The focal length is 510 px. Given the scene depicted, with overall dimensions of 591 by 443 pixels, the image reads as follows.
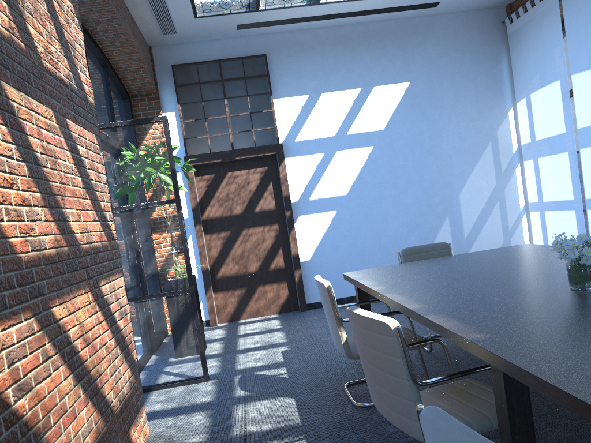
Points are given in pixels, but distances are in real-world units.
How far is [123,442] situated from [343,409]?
1467 mm

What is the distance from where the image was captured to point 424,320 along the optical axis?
2.55 metres

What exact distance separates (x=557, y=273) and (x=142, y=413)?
2.91 metres

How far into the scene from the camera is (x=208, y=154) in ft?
23.5

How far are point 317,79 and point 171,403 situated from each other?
16.4ft

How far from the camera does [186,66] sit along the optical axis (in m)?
7.13

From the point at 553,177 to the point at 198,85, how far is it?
504cm

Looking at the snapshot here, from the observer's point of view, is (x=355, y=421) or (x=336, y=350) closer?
(x=355, y=421)

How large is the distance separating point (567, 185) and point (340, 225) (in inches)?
120

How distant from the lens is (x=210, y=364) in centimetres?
531

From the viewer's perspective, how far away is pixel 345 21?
7.21m

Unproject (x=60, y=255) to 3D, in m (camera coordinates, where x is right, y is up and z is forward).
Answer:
(-1.15, -0.07, 2.49)

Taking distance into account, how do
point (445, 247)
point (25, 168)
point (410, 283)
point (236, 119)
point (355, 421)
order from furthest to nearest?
point (236, 119) > point (445, 247) > point (410, 283) > point (355, 421) > point (25, 168)

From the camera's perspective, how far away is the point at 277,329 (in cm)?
651

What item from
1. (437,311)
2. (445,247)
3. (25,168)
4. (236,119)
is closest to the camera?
(25,168)

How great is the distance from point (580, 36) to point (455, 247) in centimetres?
315

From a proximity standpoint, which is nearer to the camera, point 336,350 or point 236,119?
point 336,350

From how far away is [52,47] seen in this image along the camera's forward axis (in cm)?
286

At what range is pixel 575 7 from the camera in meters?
6.03

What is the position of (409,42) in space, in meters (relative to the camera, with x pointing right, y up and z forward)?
(1.67, 2.91, 7.47)

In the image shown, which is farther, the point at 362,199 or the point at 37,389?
the point at 362,199

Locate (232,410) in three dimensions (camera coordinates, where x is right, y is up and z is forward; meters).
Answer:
(-0.48, -1.29, 3.91)

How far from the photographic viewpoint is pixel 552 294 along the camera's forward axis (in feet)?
8.61
